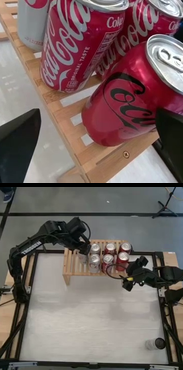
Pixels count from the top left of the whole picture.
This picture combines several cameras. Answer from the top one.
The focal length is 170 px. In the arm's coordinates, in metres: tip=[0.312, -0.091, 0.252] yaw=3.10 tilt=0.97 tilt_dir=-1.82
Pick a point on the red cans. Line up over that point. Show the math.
Red cans: at (134, 112)
Spot straight below the gripper: (48, 171)
Gap right in the picture ≈ 0.029 m
Gap up in the picture ≈ 0.010 m
Picture right, in the arm's axes = (cos(yaw), sin(yaw)) = (cos(3.10), sin(3.10)) = (-0.999, 0.042)
Picture up, in the arm's axes = (-sin(yaw), cos(yaw)) = (-0.042, -0.999)
Move = gap right * picture right + gap up * picture up = 0.029 * (-0.999, 0.042) + 0.010 * (-0.042, -0.999) = (-0.029, -0.009) m
Target = tip + move = (0.312, -0.091) + (-0.029, -0.009) = (0.283, -0.100) m
Distance to move = sqrt((-0.029)^2 + (-0.009)^2) = 0.030 m
Already lined up (within 0.02 m)? 0.030 >= 0.02, so no
